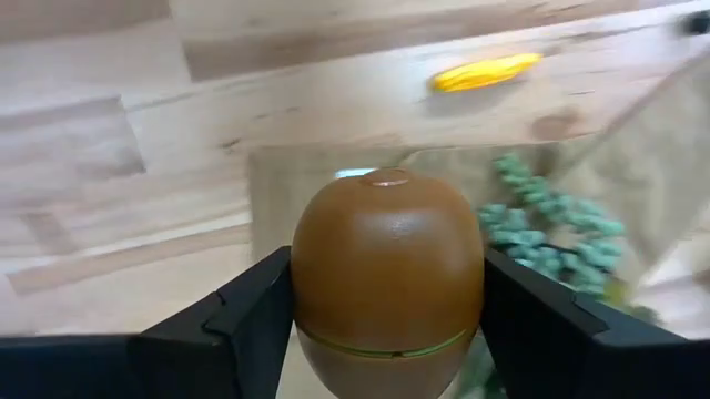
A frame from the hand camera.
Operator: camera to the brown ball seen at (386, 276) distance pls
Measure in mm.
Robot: That's 80 millimeters.
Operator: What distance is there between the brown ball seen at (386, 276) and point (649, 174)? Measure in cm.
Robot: They're about 29.2 centimeters apart.
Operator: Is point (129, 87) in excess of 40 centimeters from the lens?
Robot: no
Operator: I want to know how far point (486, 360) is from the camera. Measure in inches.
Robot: Maybe 8.4 inches.
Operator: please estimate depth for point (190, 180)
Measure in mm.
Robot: About 222 millimeters from the camera.
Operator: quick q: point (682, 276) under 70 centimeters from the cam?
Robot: yes
